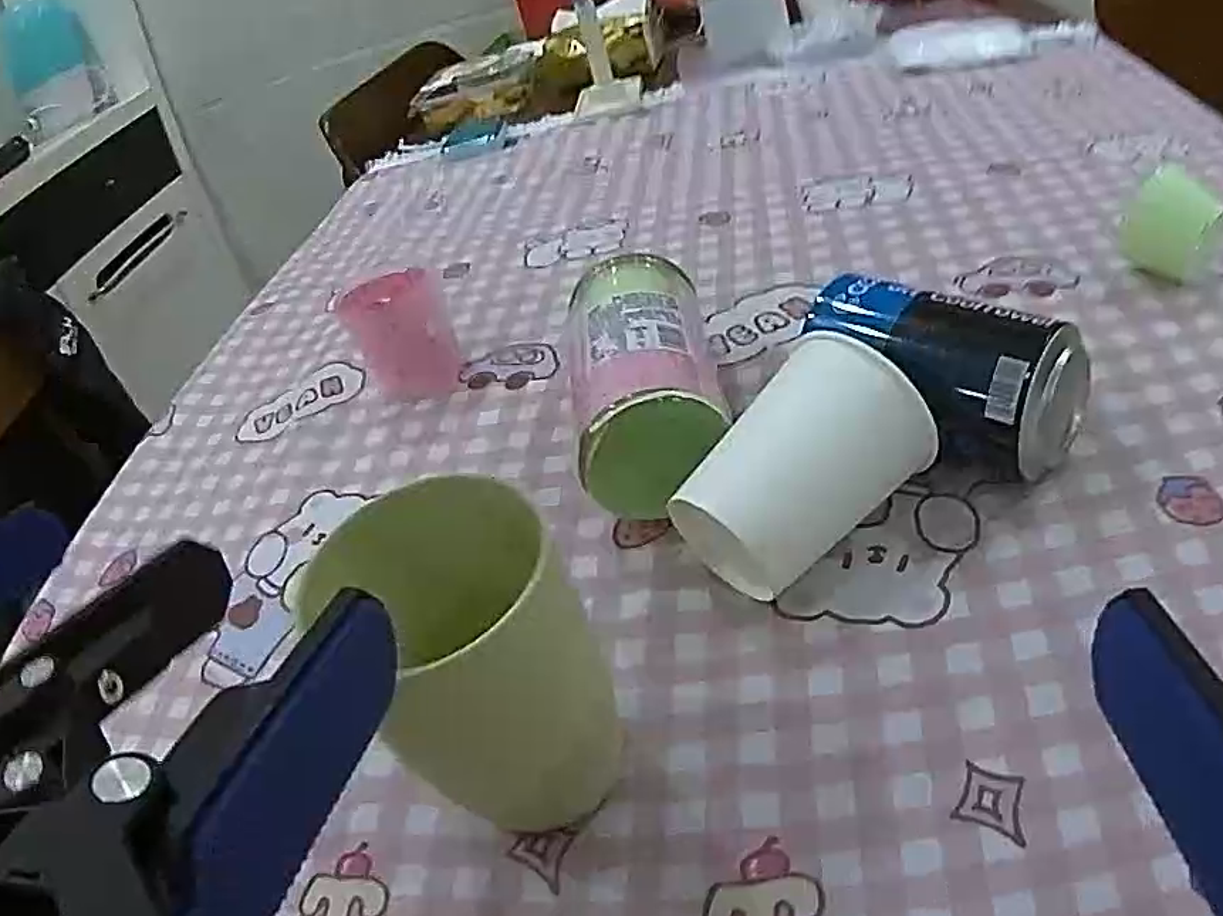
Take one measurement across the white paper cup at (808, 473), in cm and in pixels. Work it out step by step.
Actual size ≈ 5.9 cm
Opposite edges: (746, 410), (857, 522)
Size in the image = √((857 − 746)² + (522 − 410)²) = 158 px
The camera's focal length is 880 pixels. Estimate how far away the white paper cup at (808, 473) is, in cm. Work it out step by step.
Depth = focal length × actual size / size in the image = 880 × 5.9 / 158 = 32.9 cm
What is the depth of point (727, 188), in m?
0.665
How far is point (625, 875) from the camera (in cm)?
23.8
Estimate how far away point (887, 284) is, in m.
0.376
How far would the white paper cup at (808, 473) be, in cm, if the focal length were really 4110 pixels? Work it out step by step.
Depth = focal length × actual size / size in the image = 4110 × 5.9 / 158 = 153.5 cm
